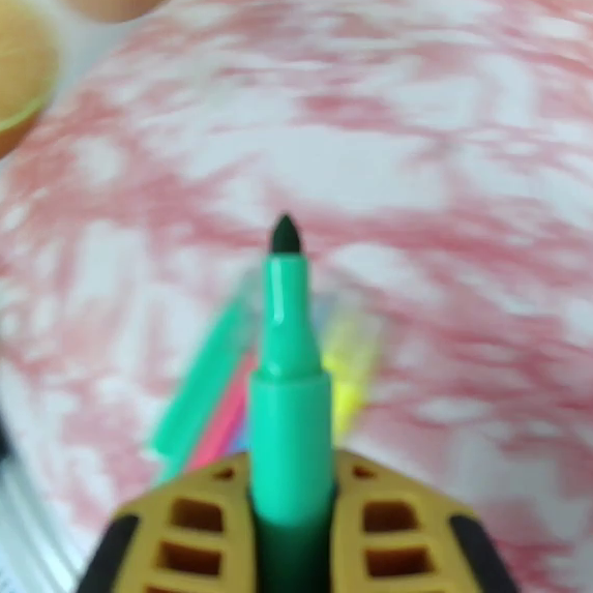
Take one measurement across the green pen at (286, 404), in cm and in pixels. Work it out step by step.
Physical span: about 1.3 cm
Edge pixels: (250, 405), (332, 403)
Span in pixels = sqrt((332 - 250)^2 + (405 - 403)^2) = 82 px
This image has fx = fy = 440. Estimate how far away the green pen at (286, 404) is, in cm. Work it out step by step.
Depth = focal length * physical span / span in pixels = 440 * 1.3 / 82 = 7.0 cm
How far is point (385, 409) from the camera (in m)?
0.19
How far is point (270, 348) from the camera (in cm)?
6.7
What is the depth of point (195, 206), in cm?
29.2
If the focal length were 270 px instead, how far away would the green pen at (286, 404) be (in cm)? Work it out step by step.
Depth = focal length * physical span / span in pixels = 270 * 1.3 / 82 = 4.3 cm
